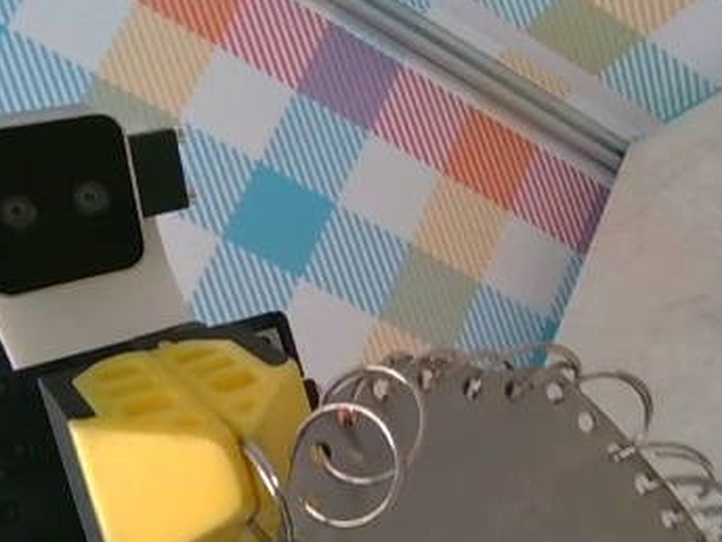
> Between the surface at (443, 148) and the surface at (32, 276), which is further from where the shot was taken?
The surface at (443, 148)
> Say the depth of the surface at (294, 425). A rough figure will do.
0.16 m
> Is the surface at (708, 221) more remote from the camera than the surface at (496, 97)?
No
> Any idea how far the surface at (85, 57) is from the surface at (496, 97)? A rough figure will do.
0.42 m
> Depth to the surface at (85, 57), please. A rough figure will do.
0.82 m
